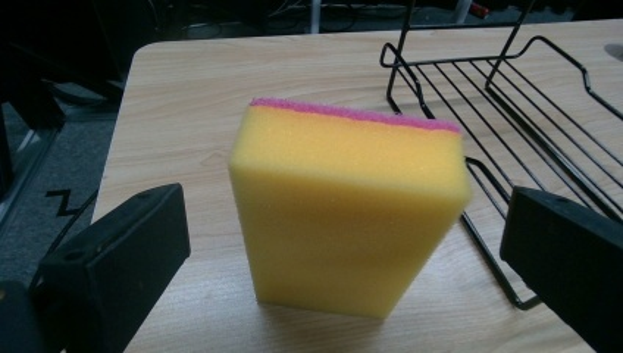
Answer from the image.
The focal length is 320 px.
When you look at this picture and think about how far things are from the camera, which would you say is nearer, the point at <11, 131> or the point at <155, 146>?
The point at <155, 146> is closer to the camera.

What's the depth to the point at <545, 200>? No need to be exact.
I'd say 78 mm.

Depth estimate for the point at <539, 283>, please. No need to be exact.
The camera is 77 mm from the point at <539, 283>.

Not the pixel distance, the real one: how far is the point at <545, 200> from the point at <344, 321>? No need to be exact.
Approximately 121 mm.

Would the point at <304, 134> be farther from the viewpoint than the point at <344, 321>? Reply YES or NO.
NO.

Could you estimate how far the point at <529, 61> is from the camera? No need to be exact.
The depth is 355 mm.

